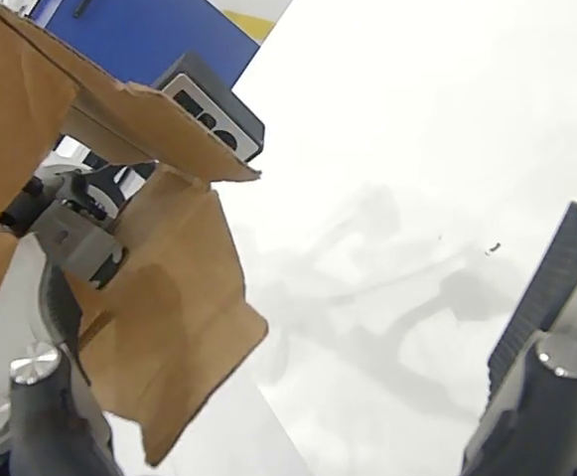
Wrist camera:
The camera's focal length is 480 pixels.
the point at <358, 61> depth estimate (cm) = 51
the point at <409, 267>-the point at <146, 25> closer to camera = point at <409, 267>
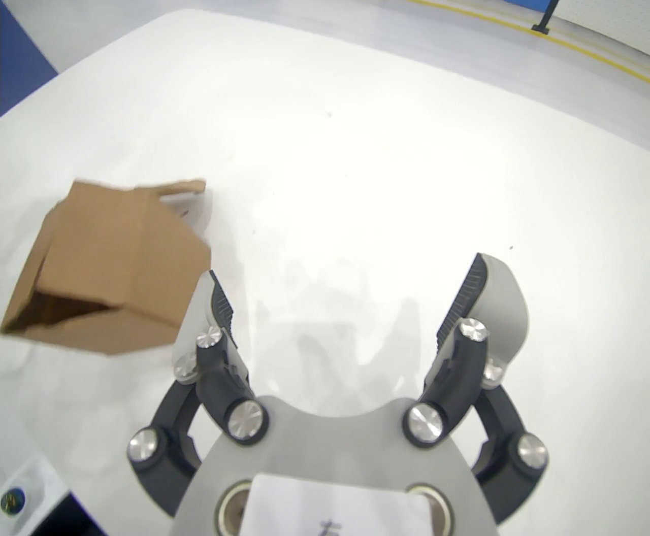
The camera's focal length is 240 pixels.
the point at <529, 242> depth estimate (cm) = 22
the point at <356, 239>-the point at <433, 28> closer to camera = point at <356, 239>
